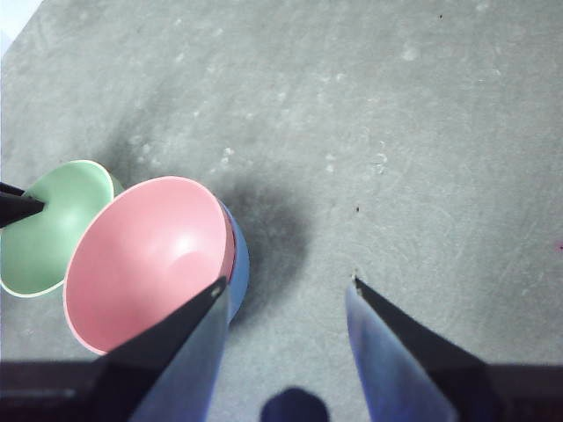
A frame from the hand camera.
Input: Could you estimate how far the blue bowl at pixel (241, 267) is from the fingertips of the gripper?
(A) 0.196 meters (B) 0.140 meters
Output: (A) 0.196 meters
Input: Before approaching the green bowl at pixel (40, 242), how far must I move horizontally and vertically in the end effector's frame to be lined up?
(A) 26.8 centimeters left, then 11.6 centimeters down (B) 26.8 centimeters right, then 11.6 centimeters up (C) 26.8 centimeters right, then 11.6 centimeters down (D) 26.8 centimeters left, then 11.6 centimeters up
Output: (A) 26.8 centimeters left, then 11.6 centimeters down
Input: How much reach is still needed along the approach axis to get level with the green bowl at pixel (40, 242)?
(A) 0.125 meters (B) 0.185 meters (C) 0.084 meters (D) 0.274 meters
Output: (D) 0.274 meters
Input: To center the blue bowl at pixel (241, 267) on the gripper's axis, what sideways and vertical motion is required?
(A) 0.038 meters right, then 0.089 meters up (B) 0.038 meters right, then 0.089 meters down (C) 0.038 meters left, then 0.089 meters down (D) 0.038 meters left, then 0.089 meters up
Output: (C) 0.038 meters left, then 0.089 meters down
